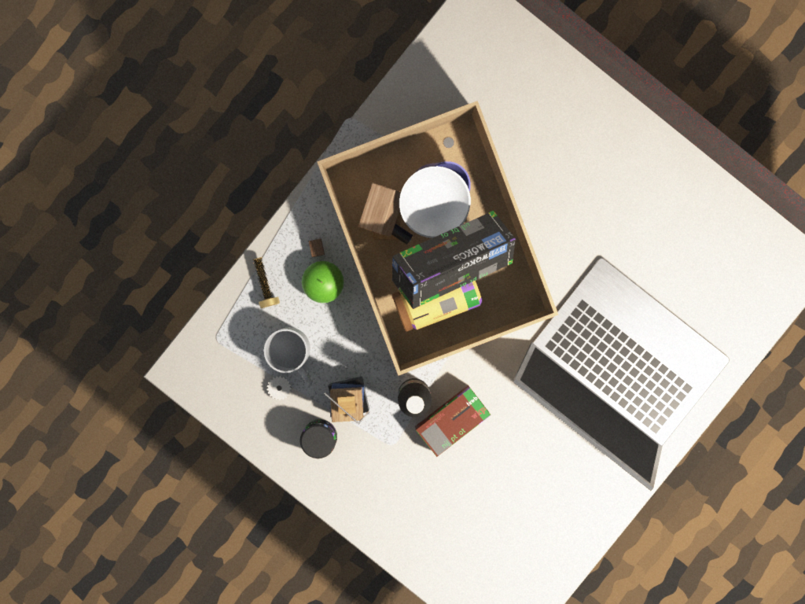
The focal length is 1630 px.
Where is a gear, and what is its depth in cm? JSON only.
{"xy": [276, 391], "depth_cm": 301.0}
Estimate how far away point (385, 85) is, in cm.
301.4
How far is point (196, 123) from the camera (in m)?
3.635
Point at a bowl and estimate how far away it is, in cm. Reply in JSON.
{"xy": [435, 201], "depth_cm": 289.7}
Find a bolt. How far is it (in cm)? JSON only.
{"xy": [264, 285], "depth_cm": 299.3}
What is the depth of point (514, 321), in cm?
301.9
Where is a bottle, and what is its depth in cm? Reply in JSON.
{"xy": [414, 397], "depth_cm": 279.3}
